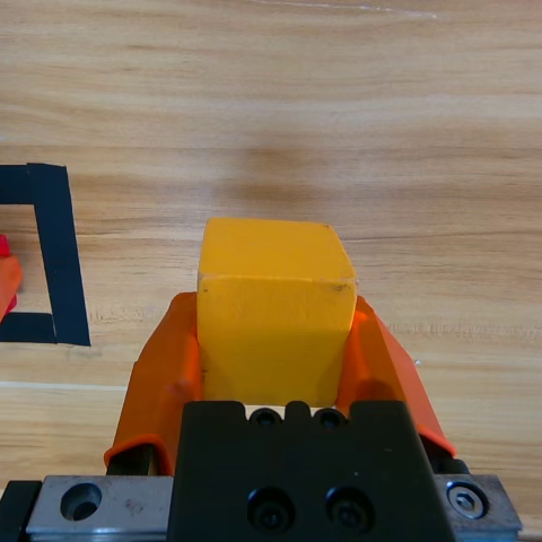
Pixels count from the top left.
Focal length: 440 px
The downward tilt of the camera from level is 68 deg.
